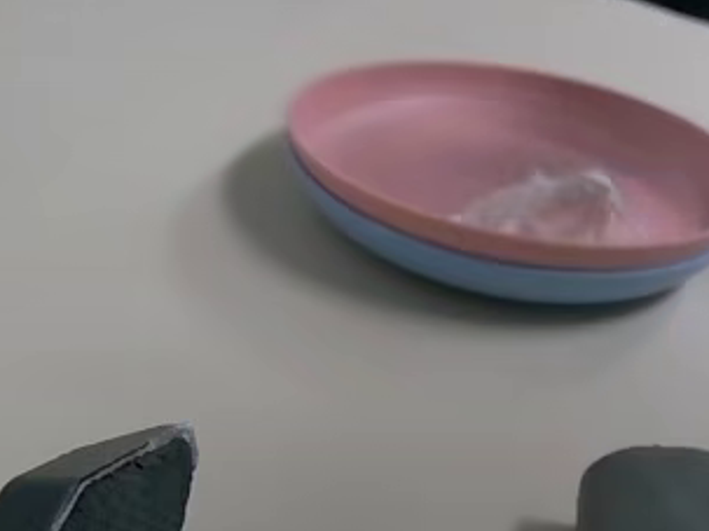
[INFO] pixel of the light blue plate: 471,263
